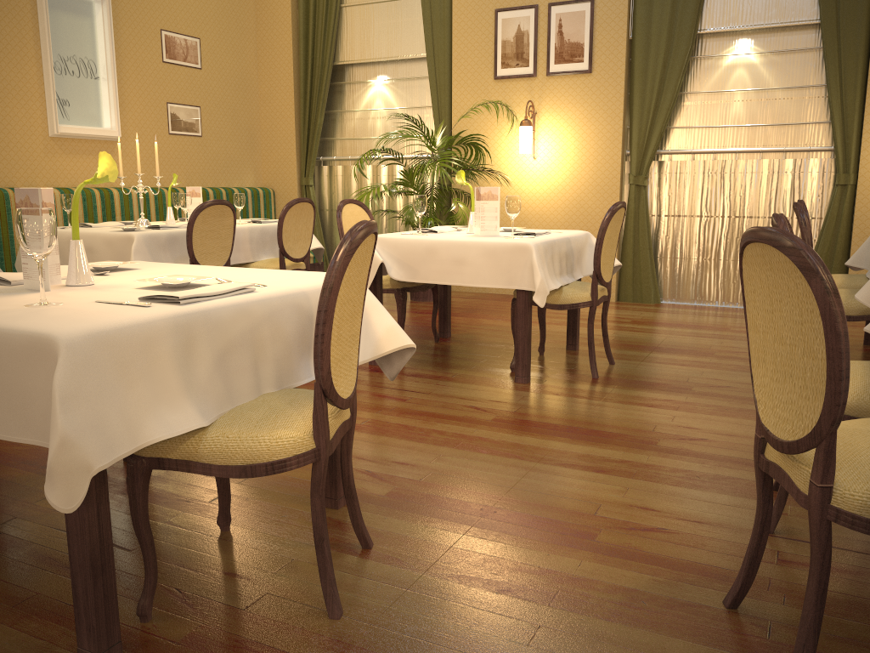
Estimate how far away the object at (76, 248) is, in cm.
212.6
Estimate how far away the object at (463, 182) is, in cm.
451.1
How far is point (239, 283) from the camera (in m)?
2.153
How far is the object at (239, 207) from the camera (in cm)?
559.6
